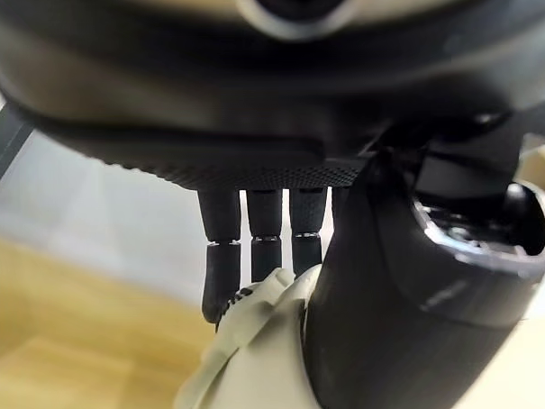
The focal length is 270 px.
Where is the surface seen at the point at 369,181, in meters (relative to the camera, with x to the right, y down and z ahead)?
(0.023, -0.005, 0.062)

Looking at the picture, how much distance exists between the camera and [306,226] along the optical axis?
149 millimetres

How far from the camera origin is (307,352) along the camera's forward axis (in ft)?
0.266

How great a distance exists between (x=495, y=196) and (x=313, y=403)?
0.231ft

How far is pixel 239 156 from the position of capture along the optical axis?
0.063 metres

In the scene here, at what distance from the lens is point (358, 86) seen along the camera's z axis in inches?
1.97

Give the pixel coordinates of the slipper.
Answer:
(256,365)

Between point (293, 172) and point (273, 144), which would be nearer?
point (273, 144)

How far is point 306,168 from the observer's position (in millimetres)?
76

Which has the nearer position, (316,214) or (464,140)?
(464,140)

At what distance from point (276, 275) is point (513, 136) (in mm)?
86

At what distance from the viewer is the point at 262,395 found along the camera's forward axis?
7.8 centimetres

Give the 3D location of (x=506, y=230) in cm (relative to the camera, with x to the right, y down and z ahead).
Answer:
(5.3, 0.6, 5.8)

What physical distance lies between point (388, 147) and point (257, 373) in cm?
7.4

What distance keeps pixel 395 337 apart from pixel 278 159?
1.95 inches

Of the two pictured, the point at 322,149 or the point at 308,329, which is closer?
the point at 322,149

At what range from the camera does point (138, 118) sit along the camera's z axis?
0.187 feet

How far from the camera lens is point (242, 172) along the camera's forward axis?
3.16 inches
